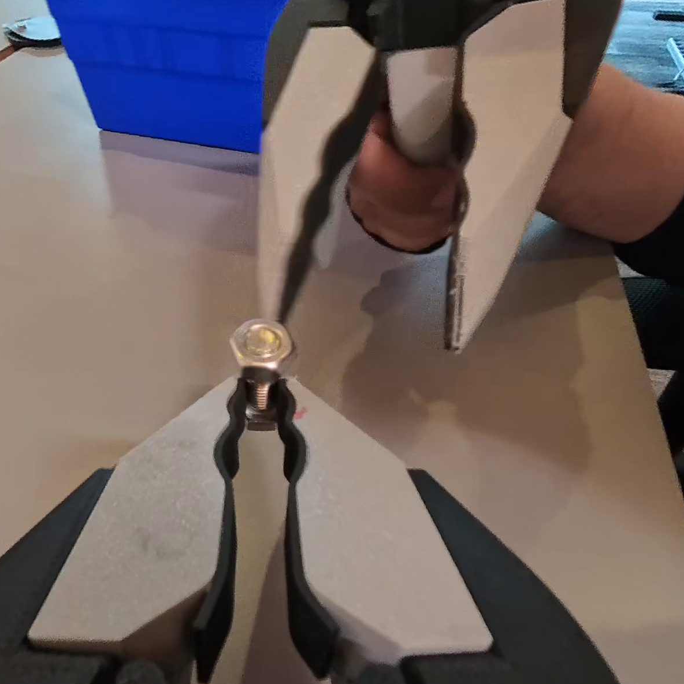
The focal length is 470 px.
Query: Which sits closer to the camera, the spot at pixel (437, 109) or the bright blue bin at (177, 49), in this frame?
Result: the spot at pixel (437, 109)
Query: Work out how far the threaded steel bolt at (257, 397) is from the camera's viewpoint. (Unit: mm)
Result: approximately 130 mm
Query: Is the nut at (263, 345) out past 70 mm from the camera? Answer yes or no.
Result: yes
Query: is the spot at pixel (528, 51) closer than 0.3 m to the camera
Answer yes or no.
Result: yes
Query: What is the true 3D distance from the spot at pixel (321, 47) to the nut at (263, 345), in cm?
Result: approximately 10 cm
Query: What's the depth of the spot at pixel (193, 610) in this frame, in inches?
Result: approximately 2 in
